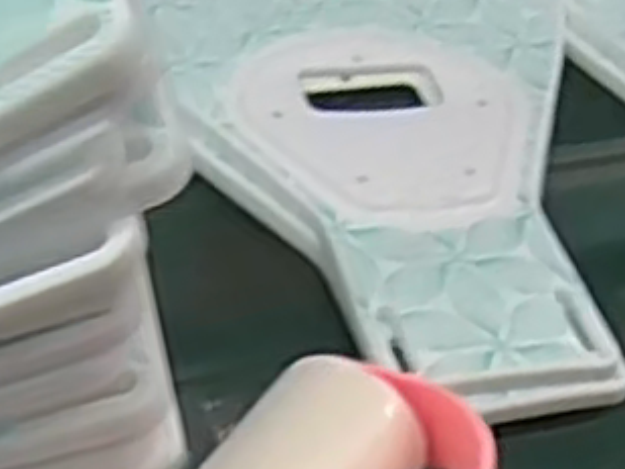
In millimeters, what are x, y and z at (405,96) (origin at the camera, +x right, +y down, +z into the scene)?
(33, -50, 477)

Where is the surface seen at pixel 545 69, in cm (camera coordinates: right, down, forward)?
(8.5, -6.0, 48.5)

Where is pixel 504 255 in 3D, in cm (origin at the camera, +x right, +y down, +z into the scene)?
(5.8, 0.6, 40.5)

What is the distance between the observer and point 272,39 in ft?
1.593

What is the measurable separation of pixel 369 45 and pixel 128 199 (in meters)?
0.269

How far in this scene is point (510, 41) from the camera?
50.0 centimetres

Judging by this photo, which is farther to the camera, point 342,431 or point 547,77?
point 547,77

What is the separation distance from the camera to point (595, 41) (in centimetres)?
50.8

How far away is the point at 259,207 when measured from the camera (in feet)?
1.387

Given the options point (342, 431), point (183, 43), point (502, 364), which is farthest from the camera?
point (183, 43)

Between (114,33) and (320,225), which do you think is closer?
(114,33)

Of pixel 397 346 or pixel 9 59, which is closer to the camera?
pixel 9 59

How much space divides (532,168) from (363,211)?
0.208ft

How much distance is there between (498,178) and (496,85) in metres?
0.055

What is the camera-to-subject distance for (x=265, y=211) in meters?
0.422

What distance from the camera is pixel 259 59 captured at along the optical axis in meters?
0.475

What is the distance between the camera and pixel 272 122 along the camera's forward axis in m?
0.447

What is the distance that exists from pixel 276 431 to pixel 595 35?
25.3 centimetres

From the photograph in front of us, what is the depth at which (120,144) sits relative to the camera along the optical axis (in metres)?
0.234

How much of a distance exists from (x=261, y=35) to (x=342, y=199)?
0.095m

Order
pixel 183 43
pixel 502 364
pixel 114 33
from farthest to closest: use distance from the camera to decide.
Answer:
pixel 183 43, pixel 502 364, pixel 114 33

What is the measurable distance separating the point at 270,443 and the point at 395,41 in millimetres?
214

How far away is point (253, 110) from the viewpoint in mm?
452
